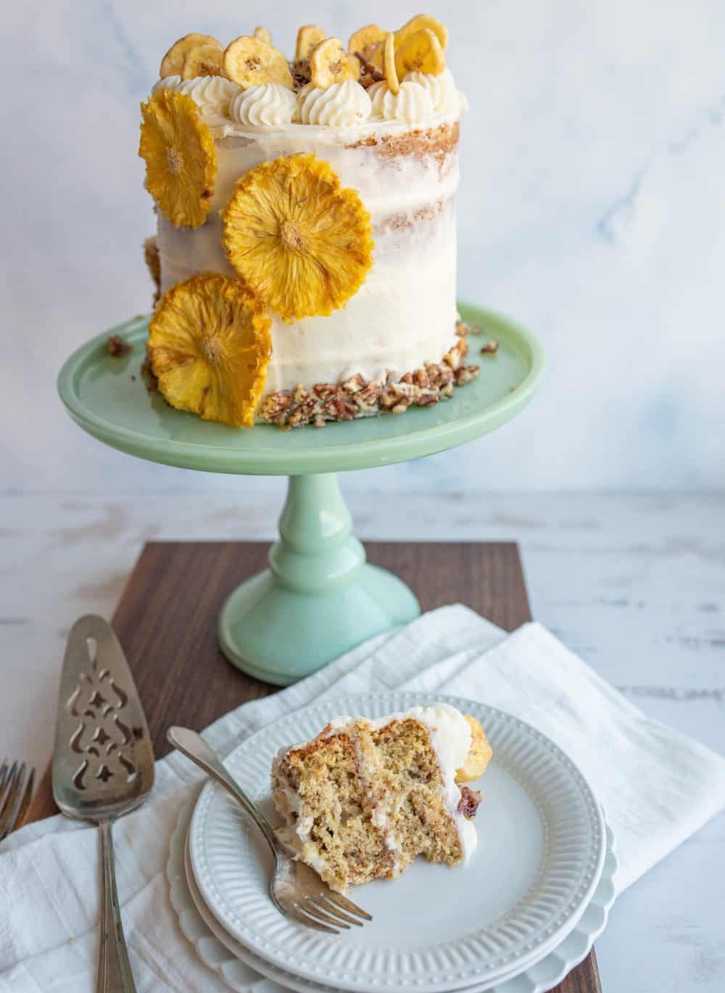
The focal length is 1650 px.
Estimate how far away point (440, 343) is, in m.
0.95
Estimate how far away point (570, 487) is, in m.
1.33
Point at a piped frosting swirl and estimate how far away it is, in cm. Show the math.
Position in the image: (333, 104)
Opposite edges: (297, 105), (372, 104)
Size in pixels = sqrt((372 - 297)^2 + (105 - 104)^2) = 75 px
True size: about 3.9 cm
Distance = focal length * true size / size in pixels = 1650 * 3.9 / 75 = 85.8 cm
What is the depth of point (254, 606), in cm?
104.5
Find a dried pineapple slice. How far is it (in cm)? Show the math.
Position in the image: (297, 236)
Opposite edges: (263, 163), (333, 310)
Size in pixels = sqrt((333 - 263)^2 + (310 - 163)^2) = 163 px
True size: about 8.5 cm
Distance = focal length * true size / size in pixels = 1650 * 8.5 / 163 = 86.0 cm
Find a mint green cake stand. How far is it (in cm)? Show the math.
Position in the image: (313, 516)
Opposite edges: (75, 420), (507, 420)
Size in pixels = 507 - 75 = 432 px
True size: about 26.4 cm
Distance = focal length * true size / size in pixels = 1650 * 26.4 / 432 = 100.8 cm
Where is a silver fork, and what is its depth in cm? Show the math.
Position in the image: (287, 871)
Opposite edges: (177, 728), (338, 933)
Size in pixels = sqrt((338 - 177)^2 + (933 - 728)^2) = 261 px
True size: about 12.5 cm
Distance = focal length * true size / size in pixels = 1650 * 12.5 / 261 = 79.0 cm
